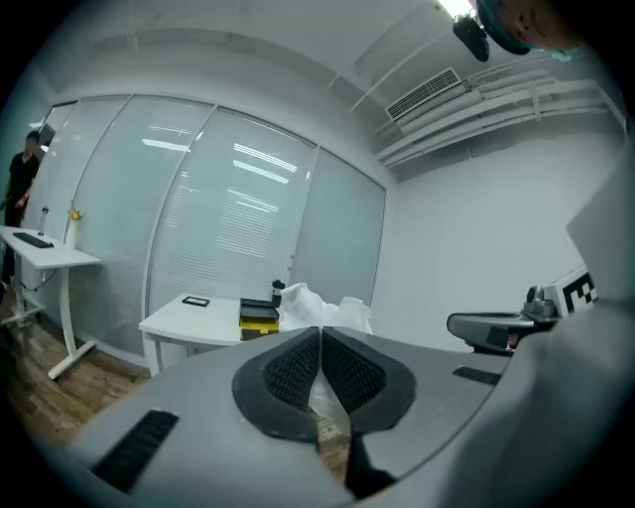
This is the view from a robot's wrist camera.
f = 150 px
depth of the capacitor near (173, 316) Can't see any capacitor.
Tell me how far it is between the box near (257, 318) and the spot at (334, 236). 1.0 m.
